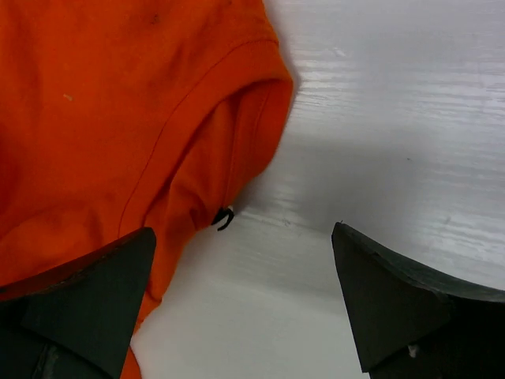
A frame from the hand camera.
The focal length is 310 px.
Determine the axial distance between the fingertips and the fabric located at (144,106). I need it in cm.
7 centimetres
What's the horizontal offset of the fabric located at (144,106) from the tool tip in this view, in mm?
Left by 55 millimetres
